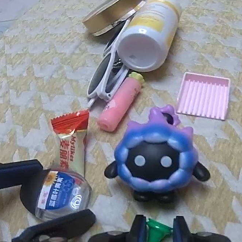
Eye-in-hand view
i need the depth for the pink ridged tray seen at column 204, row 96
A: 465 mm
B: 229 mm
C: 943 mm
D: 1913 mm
B: 229 mm
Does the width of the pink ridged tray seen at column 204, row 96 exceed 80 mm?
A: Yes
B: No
B: No
